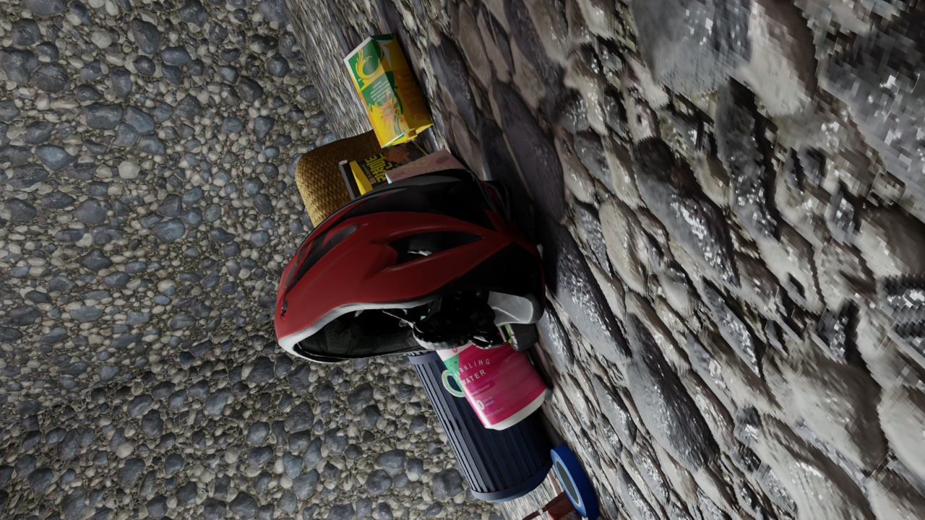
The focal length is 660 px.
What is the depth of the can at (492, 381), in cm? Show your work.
Edge pixels: (444, 386), (546, 386)
Actual size ≈ 12.2 cm
Size in pixels = 546 - 444 = 102 px
Distance = focal length × actual size / size in pixels = 660 × 12.2 / 102 = 78.9 cm
